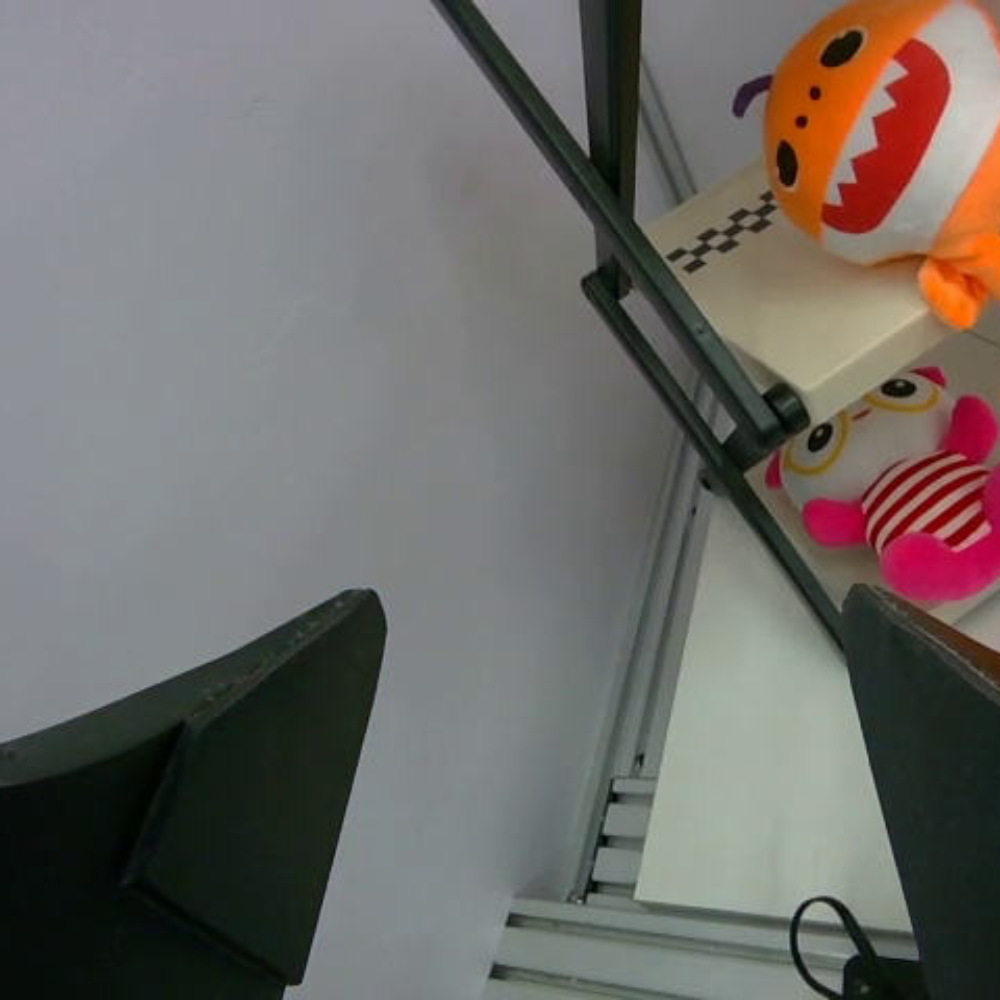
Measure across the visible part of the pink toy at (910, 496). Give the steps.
Physical span ≈ 11.7 cm
Opposite edges: (858, 544), (997, 419)
Span in pixels = √((997 - 858)² + (544 - 419)²) = 187 px
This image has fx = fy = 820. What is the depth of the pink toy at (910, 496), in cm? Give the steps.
Distance = focal length × physical span / span in pixels = 820 × 11.7 / 187 = 51.3 cm
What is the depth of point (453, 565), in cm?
51.6
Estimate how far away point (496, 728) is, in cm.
53.3
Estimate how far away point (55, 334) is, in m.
0.326
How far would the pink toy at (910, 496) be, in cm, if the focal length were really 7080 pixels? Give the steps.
Distance = focal length × physical span / span in pixels = 7080 × 11.7 / 187 = 443.0 cm
